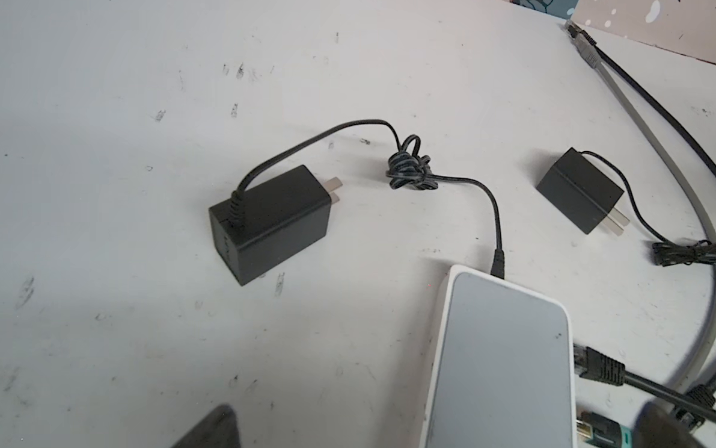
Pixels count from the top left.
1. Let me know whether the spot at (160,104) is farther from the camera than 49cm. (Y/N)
N
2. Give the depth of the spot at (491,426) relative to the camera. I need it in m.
roughly 0.171m
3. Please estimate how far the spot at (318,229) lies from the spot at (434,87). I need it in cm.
roughly 17.1cm
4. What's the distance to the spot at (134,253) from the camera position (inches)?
roughly 8.5in
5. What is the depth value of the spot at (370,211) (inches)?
roughly 9.8in
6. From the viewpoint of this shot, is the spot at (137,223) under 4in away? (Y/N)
N
